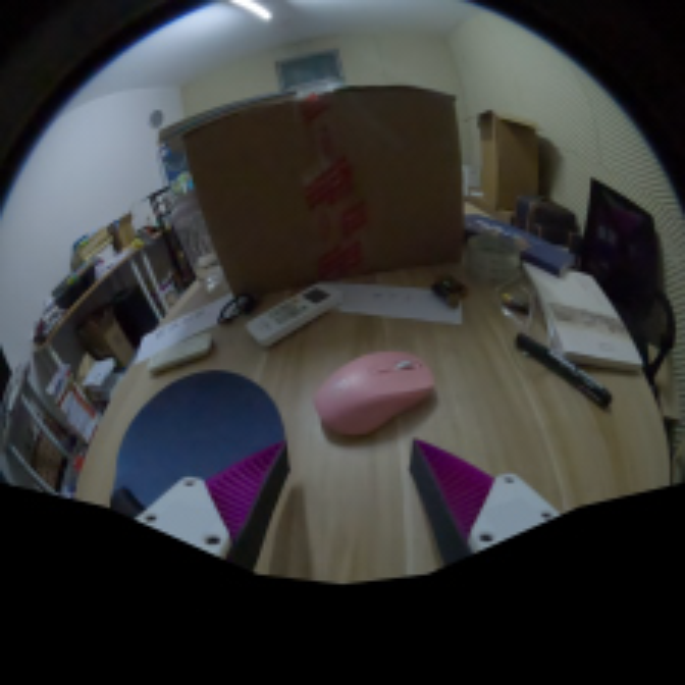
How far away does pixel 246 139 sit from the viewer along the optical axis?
0.270m

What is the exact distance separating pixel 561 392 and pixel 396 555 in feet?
0.718

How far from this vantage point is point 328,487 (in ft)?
0.604

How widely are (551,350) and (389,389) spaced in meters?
0.195

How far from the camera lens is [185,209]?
0.404 meters

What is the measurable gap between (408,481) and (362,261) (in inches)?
13.22

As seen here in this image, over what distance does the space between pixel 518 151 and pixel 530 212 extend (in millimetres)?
576

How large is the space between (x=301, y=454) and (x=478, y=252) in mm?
368

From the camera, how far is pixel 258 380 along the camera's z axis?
28.6cm

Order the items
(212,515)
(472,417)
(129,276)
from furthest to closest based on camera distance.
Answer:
(129,276) > (472,417) > (212,515)

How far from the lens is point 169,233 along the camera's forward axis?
198.0cm

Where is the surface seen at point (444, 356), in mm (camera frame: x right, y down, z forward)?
(108, 15, 270)

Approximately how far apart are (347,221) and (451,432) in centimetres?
31.6

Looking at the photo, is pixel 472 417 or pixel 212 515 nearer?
pixel 212 515

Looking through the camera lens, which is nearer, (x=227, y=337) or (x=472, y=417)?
(x=472, y=417)

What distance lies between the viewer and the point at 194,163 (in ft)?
0.911

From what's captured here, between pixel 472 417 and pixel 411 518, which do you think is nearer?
pixel 411 518

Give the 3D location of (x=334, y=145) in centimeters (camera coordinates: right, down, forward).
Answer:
(-1.1, -26.9, 29.3)

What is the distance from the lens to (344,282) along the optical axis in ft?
1.395

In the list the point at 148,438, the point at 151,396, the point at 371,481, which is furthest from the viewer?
the point at 151,396

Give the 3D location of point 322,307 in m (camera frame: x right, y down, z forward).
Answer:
(-0.027, -0.046, 0.355)

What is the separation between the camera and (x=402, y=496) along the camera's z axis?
0.556ft

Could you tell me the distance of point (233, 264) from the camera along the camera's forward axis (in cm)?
39.7
